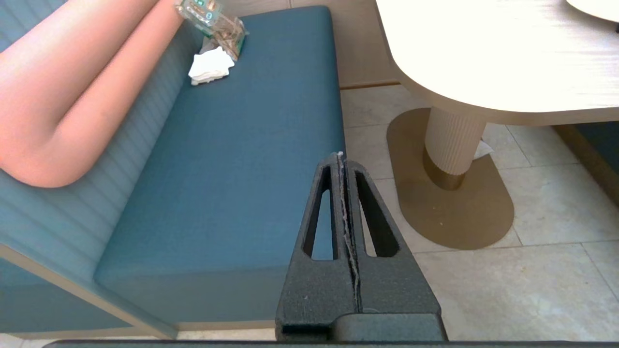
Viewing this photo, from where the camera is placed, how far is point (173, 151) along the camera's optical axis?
31.97 inches

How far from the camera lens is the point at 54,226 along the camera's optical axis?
1.767 ft

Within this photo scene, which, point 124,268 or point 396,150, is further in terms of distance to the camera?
point 396,150

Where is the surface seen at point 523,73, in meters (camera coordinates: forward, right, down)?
(0.393, 0.268, -0.132)

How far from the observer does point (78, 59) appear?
58.6cm

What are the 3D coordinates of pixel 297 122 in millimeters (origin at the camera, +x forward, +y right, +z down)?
(817, -31, -144)

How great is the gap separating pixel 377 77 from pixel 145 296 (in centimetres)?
139.2

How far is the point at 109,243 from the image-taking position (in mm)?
644

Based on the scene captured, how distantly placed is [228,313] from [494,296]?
0.758 metres

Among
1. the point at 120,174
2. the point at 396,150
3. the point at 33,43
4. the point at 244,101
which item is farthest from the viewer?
the point at 396,150

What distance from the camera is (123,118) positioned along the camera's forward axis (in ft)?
2.269

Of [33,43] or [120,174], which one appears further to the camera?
[120,174]

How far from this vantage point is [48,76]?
52.3 centimetres

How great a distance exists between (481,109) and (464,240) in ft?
2.638

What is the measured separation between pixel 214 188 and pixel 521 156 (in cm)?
118.1

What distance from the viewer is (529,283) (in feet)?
3.057

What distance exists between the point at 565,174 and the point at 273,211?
1149mm

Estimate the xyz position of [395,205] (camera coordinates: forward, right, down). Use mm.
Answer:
(1162, 317, 100)

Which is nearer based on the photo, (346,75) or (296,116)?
(296,116)

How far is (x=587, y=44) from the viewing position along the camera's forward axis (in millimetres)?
420

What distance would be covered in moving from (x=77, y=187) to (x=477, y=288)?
1.052m

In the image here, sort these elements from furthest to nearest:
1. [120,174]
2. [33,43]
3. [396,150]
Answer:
1. [396,150]
2. [120,174]
3. [33,43]

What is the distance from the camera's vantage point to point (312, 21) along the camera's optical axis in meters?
1.208
